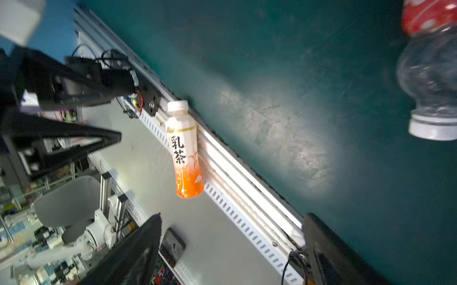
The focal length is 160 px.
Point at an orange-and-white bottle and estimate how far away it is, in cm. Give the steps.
Position in the image: (180, 125)
Endpoints: (176, 100), (192, 196)
Apparent span = sqrt((192 - 176)**2 + (196 - 100)**2) = 97 px
True span ~ 18.2 cm
Depth = focal length * true span / apparent span = 160 * 18.2 / 97 = 30.0 cm
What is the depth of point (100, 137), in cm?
17.3
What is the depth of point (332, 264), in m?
0.071
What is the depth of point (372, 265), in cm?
23.6
